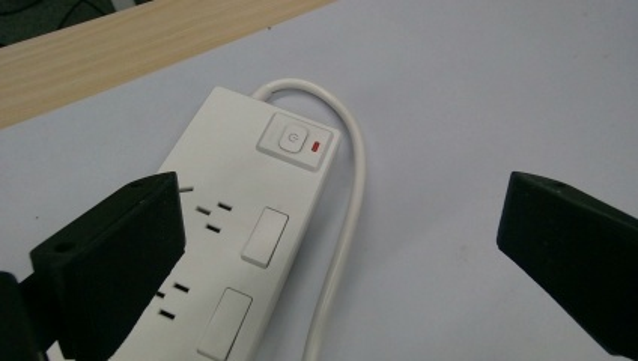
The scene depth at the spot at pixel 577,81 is 26 cm.
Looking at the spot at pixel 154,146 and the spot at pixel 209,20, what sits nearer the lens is the spot at pixel 154,146.
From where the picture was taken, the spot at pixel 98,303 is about 6 cm away.
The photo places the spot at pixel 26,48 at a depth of 26 cm.
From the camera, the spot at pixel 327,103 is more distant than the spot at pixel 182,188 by 6 cm.
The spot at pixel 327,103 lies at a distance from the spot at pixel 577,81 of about 21 cm.
